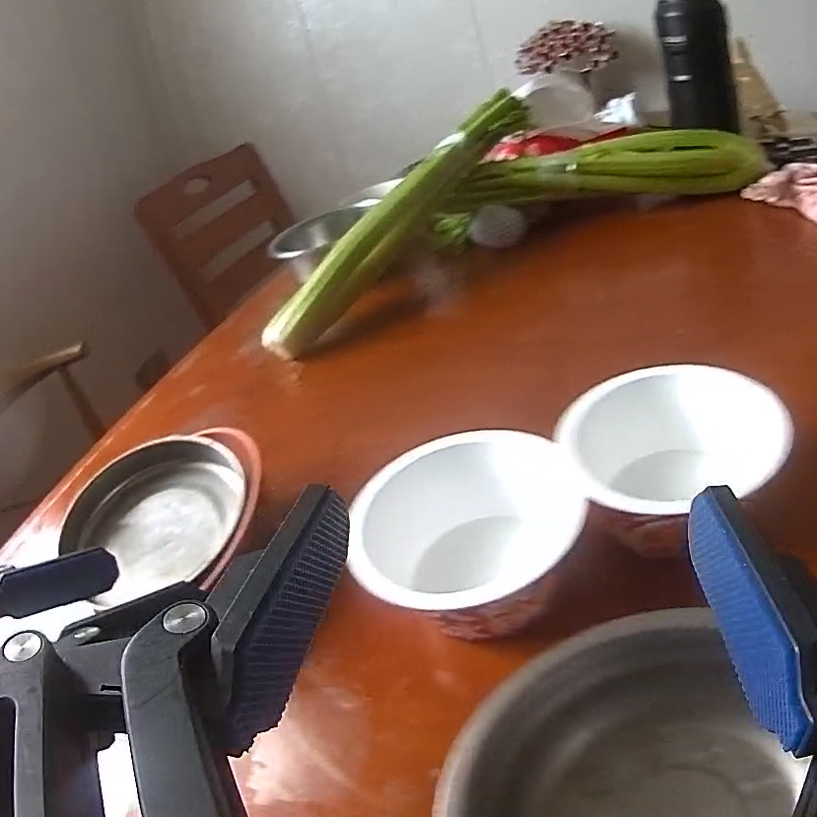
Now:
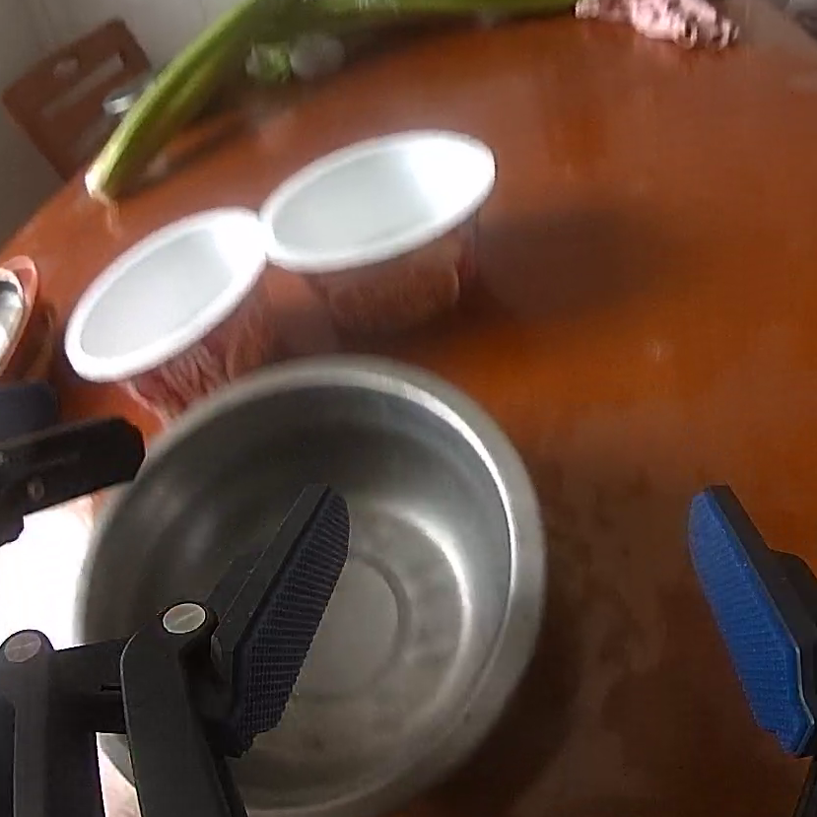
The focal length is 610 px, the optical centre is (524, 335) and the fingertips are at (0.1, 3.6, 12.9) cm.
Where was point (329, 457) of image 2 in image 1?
[670, 687]
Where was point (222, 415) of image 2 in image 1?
[579, 659]
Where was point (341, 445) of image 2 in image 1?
[681, 676]
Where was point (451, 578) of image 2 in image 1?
[785, 782]
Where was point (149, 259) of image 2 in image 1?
[414, 467]
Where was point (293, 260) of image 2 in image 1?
[616, 501]
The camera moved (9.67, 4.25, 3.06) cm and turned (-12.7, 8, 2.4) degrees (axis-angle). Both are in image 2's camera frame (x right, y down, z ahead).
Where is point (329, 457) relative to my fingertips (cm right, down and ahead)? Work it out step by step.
In image 1: (670, 687)
Lens distortion: too large to triangulate
Estimated depth ≈ 19.5 cm
Right of the camera ≈ -6.5 cm
Down from the camera ≈ 4.1 cm
Offset = (right, down, depth) − fingertips = (-6.5, 4.1, 19.5) − (0.1, 3.6, 12.9) = (-6.6, 0.5, 6.6) cm
Between the fingers? no
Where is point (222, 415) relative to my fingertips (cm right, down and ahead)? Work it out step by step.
In image 1: (579, 659)
Lens distortion: too large to triangulate
Estimated depth ≈ 18.6 cm
Right of the camera ≈ -10.2 cm
Down from the camera ≈ 2.7 cm
Offset = (right, down, depth) − fingertips = (-10.2, 2.7, 18.6) − (0.1, 3.6, 12.9) = (-10.3, -0.9, 5.7) cm
Between the fingers? no
